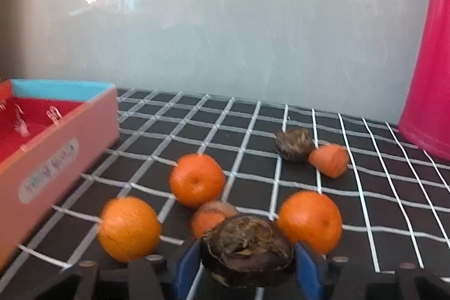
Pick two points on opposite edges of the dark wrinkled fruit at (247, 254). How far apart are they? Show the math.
Real size ≈ 3.2 cm
Edge pixels: (246, 214), (248, 286)
Apparent size = √((248 - 246)² + (286 - 214)²) = 72 px
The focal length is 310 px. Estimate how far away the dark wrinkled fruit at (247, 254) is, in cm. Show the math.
Distance from the camera = focal length × real size / apparent size = 310 × 3.2 / 72 = 13.8 cm
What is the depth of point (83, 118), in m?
0.233
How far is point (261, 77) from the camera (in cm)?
46.7
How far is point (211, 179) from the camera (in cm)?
21.8
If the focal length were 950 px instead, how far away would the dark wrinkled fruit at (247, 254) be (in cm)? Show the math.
Distance from the camera = focal length × real size / apparent size = 950 × 3.2 / 72 = 42.2 cm
